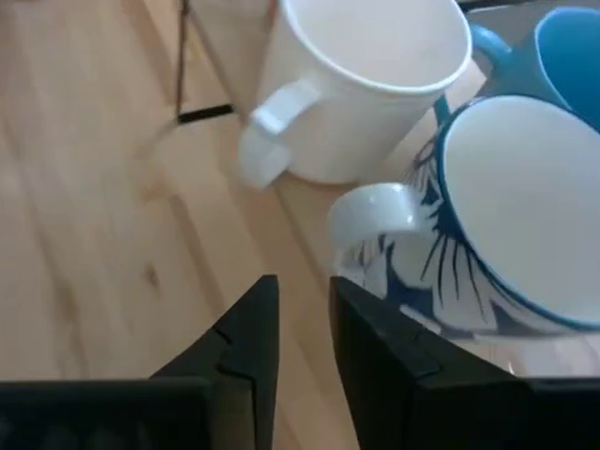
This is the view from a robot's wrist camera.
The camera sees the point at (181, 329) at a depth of 326 millimeters.
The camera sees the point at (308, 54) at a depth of 162 millimeters.
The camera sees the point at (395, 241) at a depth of 148 millimeters.
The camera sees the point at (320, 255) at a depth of 224 millimeters.
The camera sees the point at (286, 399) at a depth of 328 millimeters.
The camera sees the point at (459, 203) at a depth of 128 millimeters.
